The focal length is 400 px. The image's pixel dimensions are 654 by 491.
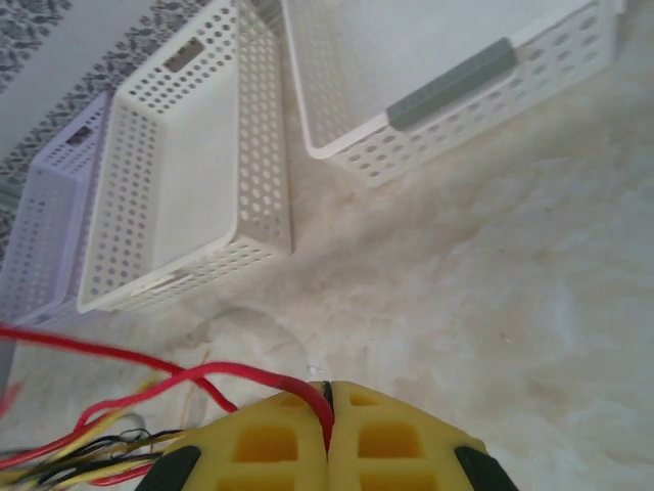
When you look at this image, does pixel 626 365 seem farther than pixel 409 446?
Yes

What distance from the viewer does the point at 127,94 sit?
0.57m

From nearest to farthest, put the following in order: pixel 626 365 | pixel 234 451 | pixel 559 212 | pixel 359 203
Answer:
1. pixel 234 451
2. pixel 626 365
3. pixel 559 212
4. pixel 359 203

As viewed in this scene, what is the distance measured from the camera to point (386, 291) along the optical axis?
31.5 centimetres

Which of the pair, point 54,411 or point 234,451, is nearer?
point 234,451

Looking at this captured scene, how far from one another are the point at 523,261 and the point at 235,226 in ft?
0.69

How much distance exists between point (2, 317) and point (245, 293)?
466 mm

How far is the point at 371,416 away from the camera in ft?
0.24

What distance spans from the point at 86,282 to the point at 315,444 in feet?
1.55

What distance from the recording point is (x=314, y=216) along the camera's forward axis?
1.264 ft

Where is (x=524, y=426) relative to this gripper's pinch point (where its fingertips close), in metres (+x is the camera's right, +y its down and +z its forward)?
(0.116, 0.068, 0.141)

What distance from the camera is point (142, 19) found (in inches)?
21.54

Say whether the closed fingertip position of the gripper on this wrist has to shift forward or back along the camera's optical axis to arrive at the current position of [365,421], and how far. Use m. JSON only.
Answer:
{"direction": "back", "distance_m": 0.022}

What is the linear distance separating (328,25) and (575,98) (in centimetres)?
27.7

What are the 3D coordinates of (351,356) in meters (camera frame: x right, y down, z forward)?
(0.019, 0.084, 0.316)

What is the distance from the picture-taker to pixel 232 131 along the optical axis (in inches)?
19.99

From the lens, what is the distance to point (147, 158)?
0.58 meters

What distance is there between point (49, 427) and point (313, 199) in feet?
1.68

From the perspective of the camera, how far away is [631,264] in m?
0.23

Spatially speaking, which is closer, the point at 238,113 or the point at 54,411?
the point at 238,113

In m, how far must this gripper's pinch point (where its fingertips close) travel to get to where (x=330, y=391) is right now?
0.01

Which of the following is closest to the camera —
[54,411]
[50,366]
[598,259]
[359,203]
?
[598,259]

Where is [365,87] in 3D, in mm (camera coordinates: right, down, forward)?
(37, -159, 392)

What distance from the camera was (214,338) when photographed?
0.42 m

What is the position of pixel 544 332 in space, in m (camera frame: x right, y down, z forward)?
(0.132, 0.051, 0.243)

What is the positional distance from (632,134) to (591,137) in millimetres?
21

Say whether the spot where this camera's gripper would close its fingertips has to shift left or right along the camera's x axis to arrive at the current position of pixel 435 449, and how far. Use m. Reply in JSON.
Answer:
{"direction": "right", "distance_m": 0.016}
